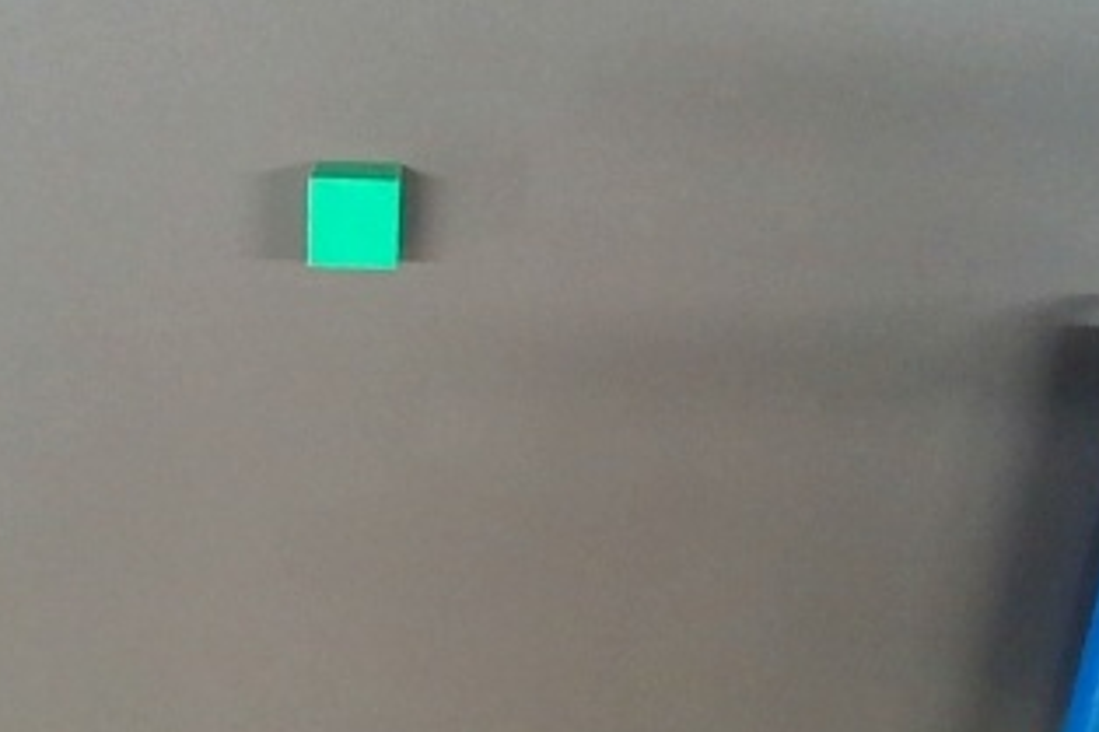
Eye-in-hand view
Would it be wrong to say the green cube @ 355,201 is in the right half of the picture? yes
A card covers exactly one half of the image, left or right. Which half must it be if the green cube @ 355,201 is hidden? left
